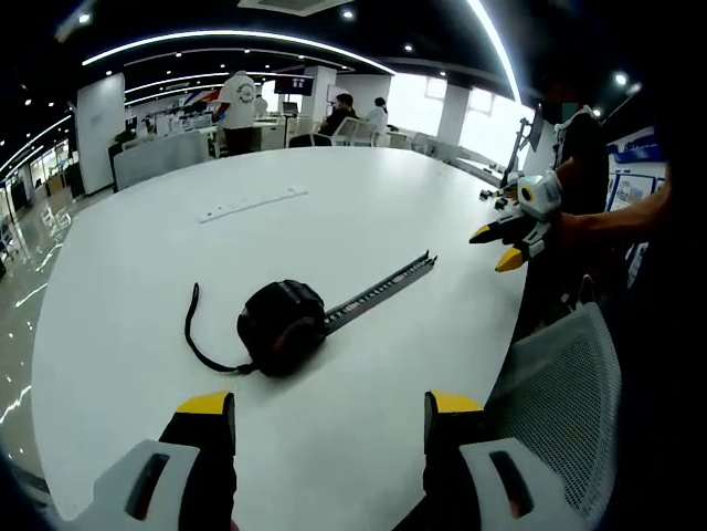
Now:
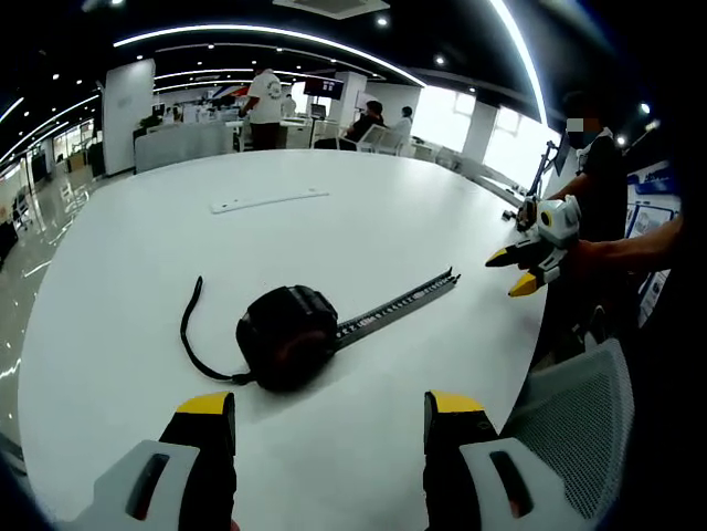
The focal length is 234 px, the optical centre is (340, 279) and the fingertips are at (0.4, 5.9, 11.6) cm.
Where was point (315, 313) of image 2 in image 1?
[303, 302]
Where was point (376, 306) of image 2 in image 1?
[359, 293]
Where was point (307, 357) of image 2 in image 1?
[301, 342]
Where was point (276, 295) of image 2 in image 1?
[268, 290]
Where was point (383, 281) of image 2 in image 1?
[365, 269]
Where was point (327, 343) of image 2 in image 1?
[317, 328]
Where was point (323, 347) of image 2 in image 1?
[314, 332]
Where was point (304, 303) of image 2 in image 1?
[293, 294]
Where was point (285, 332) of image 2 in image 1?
[279, 323]
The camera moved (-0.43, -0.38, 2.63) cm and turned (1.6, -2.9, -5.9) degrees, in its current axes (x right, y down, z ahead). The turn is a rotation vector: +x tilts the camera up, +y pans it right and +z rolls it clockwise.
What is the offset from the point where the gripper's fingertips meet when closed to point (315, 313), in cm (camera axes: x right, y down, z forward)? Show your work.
Match in image 1: (303, 302)
Lens distortion: small
Without the rotation = (303, 302) rotated by (-1.6, 2.9, 5.9) degrees = (312, 305)
Parallax in y = 305 - 313 = -8 px, too small to triangulate
Depth by eye: about 17.5 cm
Right of the camera = (x - centre x) * depth / focal length = (315 - 340) * 17.5 / 234 = -1.9 cm
Down from the camera = (y - centre y) * depth / focal length = (313 - 279) * 17.5 / 234 = 2.5 cm
Offset = (right, down, depth) - fingertips = (-1.9, 2.5, 17.5) - (0.4, 5.9, 11.6) = (-2.3, -3.4, 5.9) cm
Would the fingertips close on that exact spot? no
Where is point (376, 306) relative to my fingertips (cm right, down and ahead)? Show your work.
Match in image 1: (359, 293)
Lens distortion: small
Without the rotation = (359, 293) rotated by (-1.6, 2.9, 5.9) degrees = (369, 302)
Parallax in x = 369 - 376 = -7 px, too small to triangulate
Depth by eye: about 30.2 cm
Right of the camera = (x - centre x) * depth / focal length = (376 - 340) * 30.2 / 234 = 4.6 cm
Down from the camera = (y - centre y) * depth / focal length = (306 - 279) * 30.2 / 234 = 3.5 cm
Offset = (right, down, depth) - fingertips = (4.6, 3.5, 30.2) - (0.4, 5.9, 11.6) = (4.2, -2.4, 18.6) cm
Would the fingertips close on that exact spot? no
